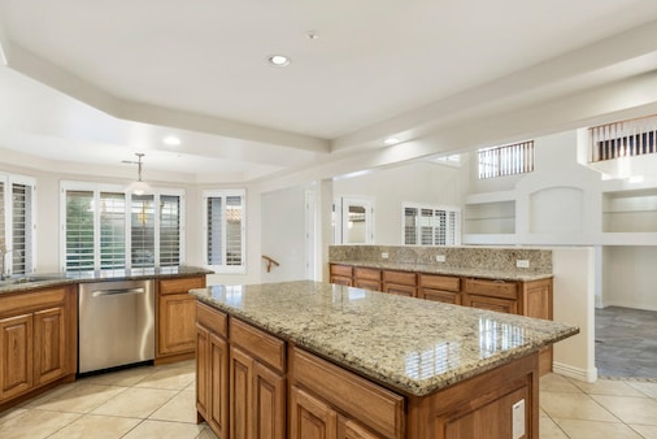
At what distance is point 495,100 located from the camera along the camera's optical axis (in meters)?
2.78

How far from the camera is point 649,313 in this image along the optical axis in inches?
251

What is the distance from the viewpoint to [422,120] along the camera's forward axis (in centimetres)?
334

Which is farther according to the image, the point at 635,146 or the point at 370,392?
the point at 635,146

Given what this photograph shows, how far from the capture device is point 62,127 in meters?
3.32

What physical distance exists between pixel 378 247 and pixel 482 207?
5.92 m

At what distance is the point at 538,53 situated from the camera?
2.40m

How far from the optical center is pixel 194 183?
676 cm

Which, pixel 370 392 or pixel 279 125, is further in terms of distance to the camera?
pixel 279 125

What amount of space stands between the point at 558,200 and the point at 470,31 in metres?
7.08

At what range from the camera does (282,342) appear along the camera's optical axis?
1.51 m

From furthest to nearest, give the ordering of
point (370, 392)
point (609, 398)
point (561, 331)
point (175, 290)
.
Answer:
point (175, 290), point (609, 398), point (561, 331), point (370, 392)

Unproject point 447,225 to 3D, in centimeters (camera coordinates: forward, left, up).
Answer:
(953, -310, -17)

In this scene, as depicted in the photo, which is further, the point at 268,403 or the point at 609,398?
the point at 609,398

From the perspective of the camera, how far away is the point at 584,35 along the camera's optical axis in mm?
2194

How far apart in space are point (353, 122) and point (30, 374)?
3523 mm

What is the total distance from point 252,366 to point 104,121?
8.46 ft

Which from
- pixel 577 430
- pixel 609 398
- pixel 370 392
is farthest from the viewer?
pixel 609 398

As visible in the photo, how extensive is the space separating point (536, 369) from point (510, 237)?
8.20 m

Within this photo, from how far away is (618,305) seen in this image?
7.14 metres

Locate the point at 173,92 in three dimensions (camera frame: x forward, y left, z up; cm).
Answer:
(302, 124, 101)

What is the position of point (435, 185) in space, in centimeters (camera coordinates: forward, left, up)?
(911, -265, 84)

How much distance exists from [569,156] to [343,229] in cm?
489
